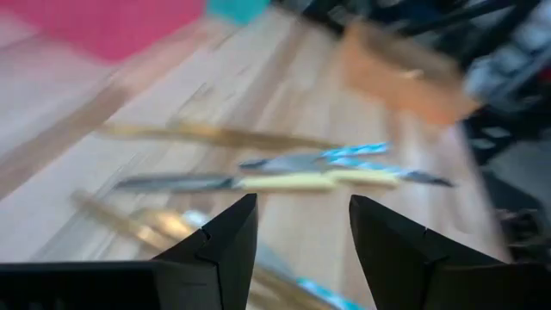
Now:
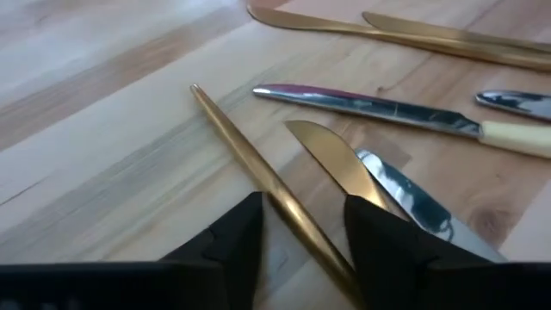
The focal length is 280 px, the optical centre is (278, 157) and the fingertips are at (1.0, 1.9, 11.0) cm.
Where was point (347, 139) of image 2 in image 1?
[179, 204]
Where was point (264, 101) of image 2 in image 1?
[124, 190]
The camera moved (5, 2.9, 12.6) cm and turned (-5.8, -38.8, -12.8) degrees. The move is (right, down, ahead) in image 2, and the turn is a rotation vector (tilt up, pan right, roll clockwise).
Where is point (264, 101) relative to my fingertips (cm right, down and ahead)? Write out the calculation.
In image 1: (124, 190)
Lens distortion: small
Without the rotation = (124, 190) rotated by (5.8, 38.8, 12.8) degrees = (326, 148)
Shift in x = 326 - 264 = 62 px
Pixels from centre = 326 - 278 = 48 px
Depth = (focal length * move right - pixels from centre * move ahead) / shift = (280 * 5 - 48 * 12.6) / 62 = (1400 - 604.8) / 62 = 795.2 / 62 = 12.8 cm
Right of the camera = (x - centre x) * depth / focal length = (264 - 278) * 12.8 / 280 = -0.6 cm
Down from the camera = (y - centre y) * depth / focal length = (101 - 157) * 12.8 / 280 = -2.6 cm
From the fingertips = (right, down, depth) - fingertips = (-0.6, -2.6, 12.8) - (1.0, 1.9, 11.0) = (-1.6, -4.5, 1.8) cm
Would closing now pinch that exact spot? no
